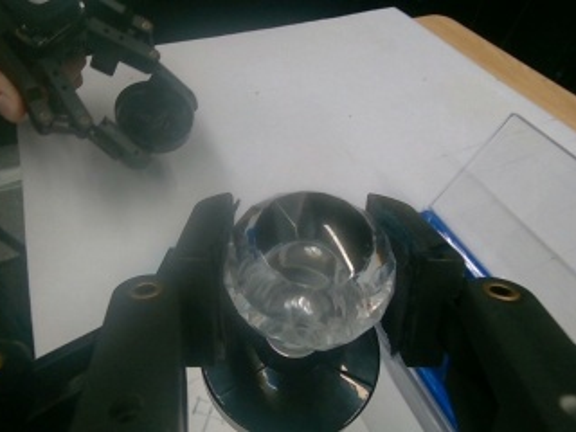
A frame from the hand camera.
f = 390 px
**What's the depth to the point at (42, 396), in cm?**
5.9 cm

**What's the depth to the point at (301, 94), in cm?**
40.2 cm

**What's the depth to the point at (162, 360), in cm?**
5.4 cm

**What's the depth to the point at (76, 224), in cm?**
27.4 cm

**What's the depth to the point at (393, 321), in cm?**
8.8 cm

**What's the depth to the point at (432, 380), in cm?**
21.3 cm

